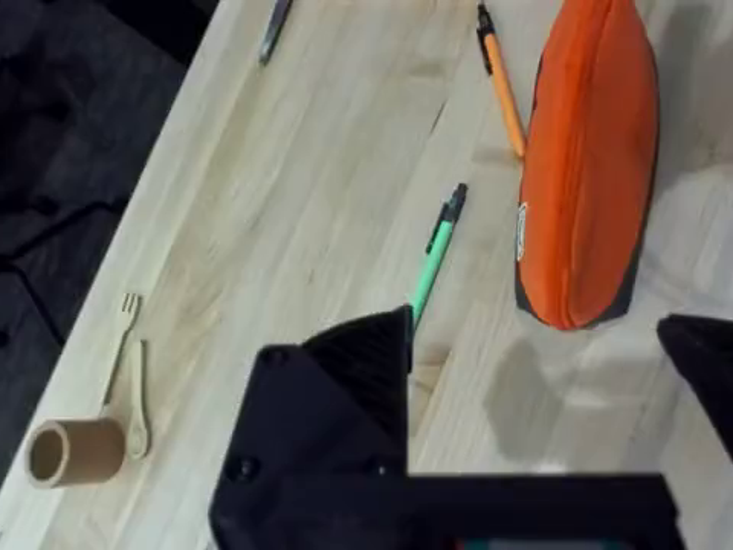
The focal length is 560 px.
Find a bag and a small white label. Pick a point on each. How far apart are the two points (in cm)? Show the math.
Bag: at (590, 159), depth ≈ 32.8 cm
Small white label: at (523, 208), depth ≈ 37.0 cm
Gap in the image plane ≈ 3.9 cm
Depth gap = 37.0 - 32.8 = 4.2 cm
Distance = sqrt(gap in the image plane^2 + depth gap^2) = sqrt(3.9^2 + 4.2^2) = 5.7 cm
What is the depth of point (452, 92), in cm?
47.0
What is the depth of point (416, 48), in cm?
49.4
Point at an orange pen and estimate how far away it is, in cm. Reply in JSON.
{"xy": [484, 23], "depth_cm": 46.1}
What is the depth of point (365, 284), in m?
0.466
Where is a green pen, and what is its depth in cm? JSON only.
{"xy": [451, 211], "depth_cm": 44.0}
